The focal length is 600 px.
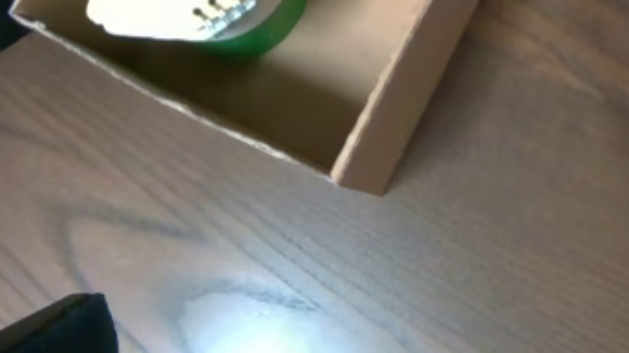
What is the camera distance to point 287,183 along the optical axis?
361mm

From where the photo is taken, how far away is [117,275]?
389 millimetres

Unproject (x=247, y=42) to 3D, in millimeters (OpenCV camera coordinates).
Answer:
(-37, -76, 340)

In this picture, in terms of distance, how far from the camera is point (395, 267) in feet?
1.108

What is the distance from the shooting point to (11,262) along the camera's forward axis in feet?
1.352

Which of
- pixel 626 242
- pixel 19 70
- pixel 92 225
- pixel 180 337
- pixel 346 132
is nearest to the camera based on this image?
pixel 626 242

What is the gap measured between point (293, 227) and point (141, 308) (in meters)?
0.106

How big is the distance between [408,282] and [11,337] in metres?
0.269

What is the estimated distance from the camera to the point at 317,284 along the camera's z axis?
35.0 cm

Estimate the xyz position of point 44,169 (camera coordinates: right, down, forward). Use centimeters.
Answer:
(-17.3, -0.6, 41.1)

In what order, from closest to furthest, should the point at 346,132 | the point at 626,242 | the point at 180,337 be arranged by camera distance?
the point at 626,242 → the point at 346,132 → the point at 180,337

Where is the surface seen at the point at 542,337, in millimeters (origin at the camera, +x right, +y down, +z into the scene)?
(122, 86, 311)

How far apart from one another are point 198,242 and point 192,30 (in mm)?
144

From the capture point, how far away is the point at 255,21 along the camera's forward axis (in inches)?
12.00

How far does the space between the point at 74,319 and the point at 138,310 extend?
303mm

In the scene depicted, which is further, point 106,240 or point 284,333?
point 106,240

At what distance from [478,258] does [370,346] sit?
0.077 metres

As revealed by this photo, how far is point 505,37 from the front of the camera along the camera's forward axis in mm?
330

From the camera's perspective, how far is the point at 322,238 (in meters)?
0.352

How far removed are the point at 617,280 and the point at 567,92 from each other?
0.105 meters

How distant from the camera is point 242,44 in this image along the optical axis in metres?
0.342

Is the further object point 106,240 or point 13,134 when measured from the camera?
point 13,134

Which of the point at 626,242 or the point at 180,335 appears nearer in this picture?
the point at 626,242
